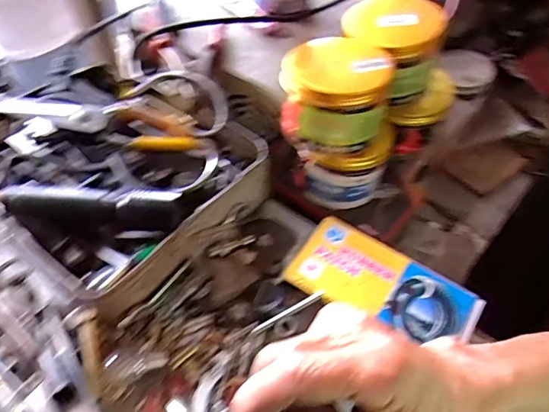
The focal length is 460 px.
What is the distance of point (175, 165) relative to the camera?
40.6 cm

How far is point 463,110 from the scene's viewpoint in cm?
63.0

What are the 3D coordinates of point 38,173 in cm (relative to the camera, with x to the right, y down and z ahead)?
(-21.3, -2.9, 40.2)

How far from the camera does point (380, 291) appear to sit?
1.203 feet

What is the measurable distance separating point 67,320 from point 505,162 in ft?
1.81

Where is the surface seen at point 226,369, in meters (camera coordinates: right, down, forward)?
(-0.035, 0.121, 0.335)

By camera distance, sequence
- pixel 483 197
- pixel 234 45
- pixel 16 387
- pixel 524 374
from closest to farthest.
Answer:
pixel 524 374
pixel 16 387
pixel 234 45
pixel 483 197

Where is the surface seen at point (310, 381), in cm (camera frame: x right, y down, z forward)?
(1.5, 7.3, 19.0)

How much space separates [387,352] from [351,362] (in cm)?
1.7

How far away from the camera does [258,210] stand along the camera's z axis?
434 mm

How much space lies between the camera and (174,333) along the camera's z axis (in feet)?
1.16

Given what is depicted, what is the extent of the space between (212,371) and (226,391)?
1.8cm

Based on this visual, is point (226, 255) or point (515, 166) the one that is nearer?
point (226, 255)

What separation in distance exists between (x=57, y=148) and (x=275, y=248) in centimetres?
22.0

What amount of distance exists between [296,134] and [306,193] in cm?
6.8

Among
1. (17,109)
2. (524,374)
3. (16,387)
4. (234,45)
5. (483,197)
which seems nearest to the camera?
(524,374)

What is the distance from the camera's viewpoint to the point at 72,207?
0.35m

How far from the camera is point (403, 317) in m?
0.35

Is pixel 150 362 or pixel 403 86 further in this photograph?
pixel 403 86

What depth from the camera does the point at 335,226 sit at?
0.40m

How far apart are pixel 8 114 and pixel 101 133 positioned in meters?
0.08

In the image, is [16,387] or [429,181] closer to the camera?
[16,387]

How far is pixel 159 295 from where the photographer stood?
1.200 feet
